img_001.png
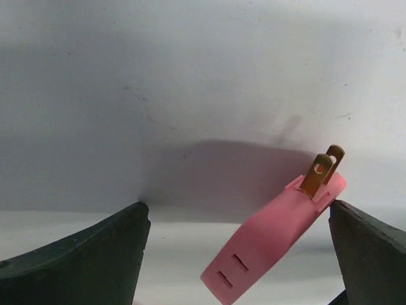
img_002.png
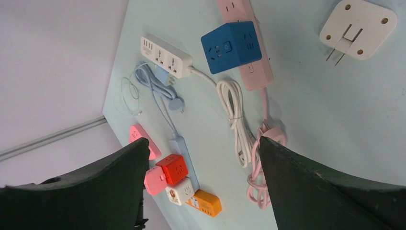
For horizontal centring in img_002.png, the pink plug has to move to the right.
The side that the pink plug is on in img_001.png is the right.
